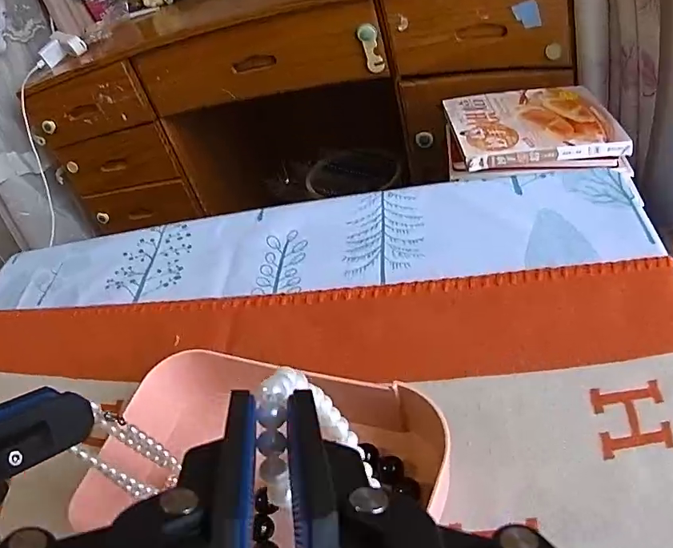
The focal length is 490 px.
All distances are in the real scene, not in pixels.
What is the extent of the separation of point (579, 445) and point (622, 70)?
0.76 meters

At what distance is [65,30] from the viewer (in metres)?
1.05

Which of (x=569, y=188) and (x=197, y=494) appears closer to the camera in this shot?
(x=197, y=494)

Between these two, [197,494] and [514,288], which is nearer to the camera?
[197,494]

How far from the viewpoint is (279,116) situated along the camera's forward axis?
48.29 inches

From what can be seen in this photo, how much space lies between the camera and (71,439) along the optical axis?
0.470 feet

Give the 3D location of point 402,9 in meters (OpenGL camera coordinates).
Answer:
(0.122, 0.440, -0.733)

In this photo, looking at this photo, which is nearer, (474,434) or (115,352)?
(474,434)

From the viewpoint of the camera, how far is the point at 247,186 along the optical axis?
1269 millimetres

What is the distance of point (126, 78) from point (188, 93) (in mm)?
139

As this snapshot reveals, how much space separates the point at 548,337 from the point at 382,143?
1040 millimetres

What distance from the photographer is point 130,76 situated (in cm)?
87.3

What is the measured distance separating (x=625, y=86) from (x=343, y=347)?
769mm

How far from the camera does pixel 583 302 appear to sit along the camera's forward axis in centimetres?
29.0

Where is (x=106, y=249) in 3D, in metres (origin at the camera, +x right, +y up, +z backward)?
(-0.234, 0.025, -0.460)

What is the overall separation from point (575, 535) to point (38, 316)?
1.526ft

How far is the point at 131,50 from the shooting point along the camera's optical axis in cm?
83.4

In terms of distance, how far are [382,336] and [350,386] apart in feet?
0.25

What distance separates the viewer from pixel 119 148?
1.01 metres

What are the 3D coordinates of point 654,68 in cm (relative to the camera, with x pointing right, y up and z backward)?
(56.2, 34.6, -66.1)

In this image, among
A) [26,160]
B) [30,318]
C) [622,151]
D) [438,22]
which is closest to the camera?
[30,318]

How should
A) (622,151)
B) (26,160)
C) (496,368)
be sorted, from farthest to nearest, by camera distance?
(26,160) → (622,151) → (496,368)

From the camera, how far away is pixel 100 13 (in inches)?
43.83
